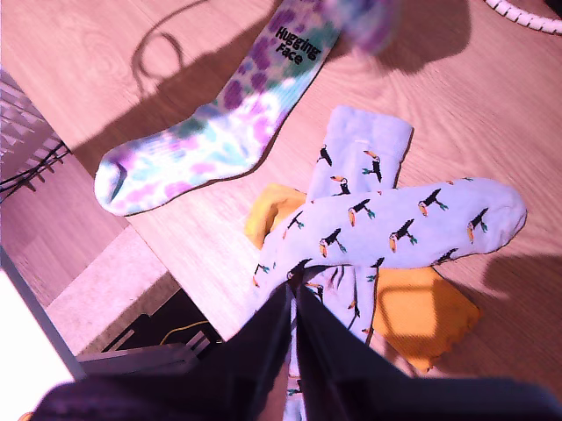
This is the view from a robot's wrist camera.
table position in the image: [198, 237]
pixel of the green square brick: Green square brick not found.
